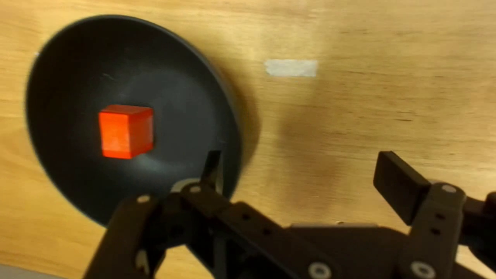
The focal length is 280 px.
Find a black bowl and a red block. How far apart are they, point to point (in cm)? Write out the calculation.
Black bowl: pixel (181, 97), depth ~ 25.5 cm
Red block: pixel (126, 132), depth ~ 24.0 cm
Difference in the image plane ~ 5.4 cm
Depth difference = 25.5 - 24.0 = 1.5 cm
Total distance = sqrt(difference in the image plane**2 + depth difference**2) = sqrt(5.4**2 + 1.5**2) = 5.6 cm
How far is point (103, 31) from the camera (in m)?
0.200
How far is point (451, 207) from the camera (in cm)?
9.7
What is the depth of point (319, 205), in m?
0.263
